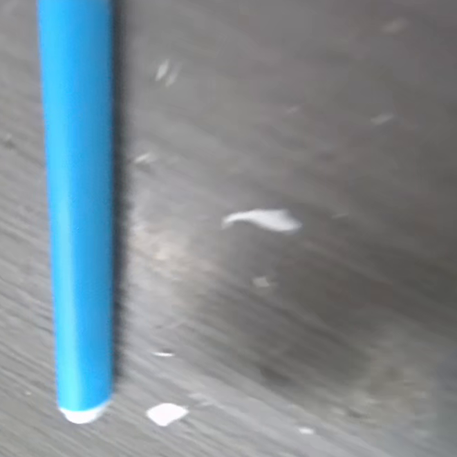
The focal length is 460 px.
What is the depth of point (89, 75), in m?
0.096
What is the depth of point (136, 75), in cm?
10.4
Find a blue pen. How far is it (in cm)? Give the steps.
Location: (80, 97)
Opposite edges: (45, 142), (111, 139)
Size in the image = sqrt((111 - 45)**2 + (142 - 139)**2) = 66 px
Physical size ~ 1.4 cm
Depth = focal length * physical size / size in the image = 460 * 1.4 / 66 = 9.8 cm
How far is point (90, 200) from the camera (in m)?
0.106
